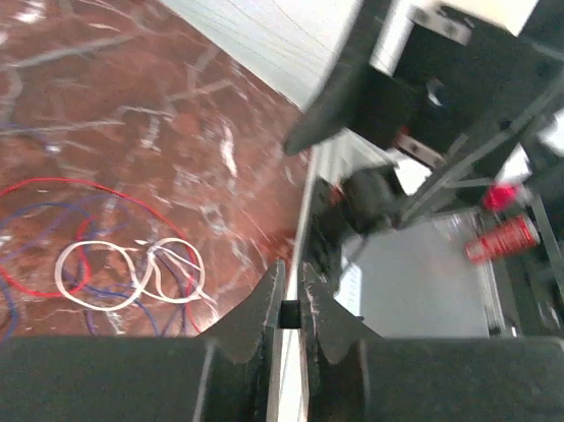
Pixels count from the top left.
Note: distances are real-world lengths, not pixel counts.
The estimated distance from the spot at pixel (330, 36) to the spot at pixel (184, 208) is 43 cm.
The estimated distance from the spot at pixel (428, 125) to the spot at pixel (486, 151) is 6 cm.
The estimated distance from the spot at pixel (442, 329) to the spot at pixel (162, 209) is 52 cm.
